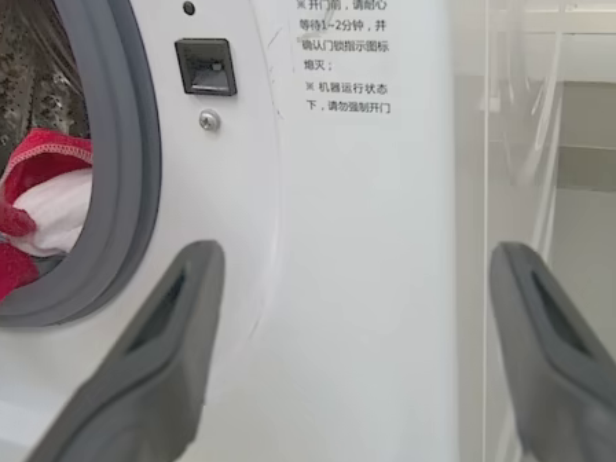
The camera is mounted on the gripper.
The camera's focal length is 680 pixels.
So how far away from us is the point at x=582, y=384 in this picture?
A: 7.5cm
B: 11.8cm
A
Of the point at x=358, y=39 and the point at x=550, y=424, which is a longer way from the camera?
A: the point at x=358, y=39
B: the point at x=550, y=424
A
Estimate how far from the lens the point at x=55, y=55 is.
A: 70.3cm
B: 43.1cm
A
Find the distance between the point at x=55, y=55 and the point at x=550, y=424.
A: 35.3cm
B: 8.4cm
C: 17.2cm
D: 72.1cm
D
Of the two, the point at x=316, y=387 and the point at x=230, y=62, which is closest to the camera?
A: the point at x=316, y=387
B: the point at x=230, y=62
B
Please give distance of the point at x=230, y=62 from the point at x=110, y=113.
A: 3.5cm
B: 2.0cm
C: 6.3cm
C
Not the pixel distance, the real one: how far is the point at x=582, y=384 from the point at x=358, y=39?
A: 27.1cm
B: 3.8cm
C: 14.1cm
D: 7.3cm
C
Depth reading at the point at x=110, y=113?
A: 17.4cm
B: 11.2cm
C: 27.0cm
D: 7.2cm
C
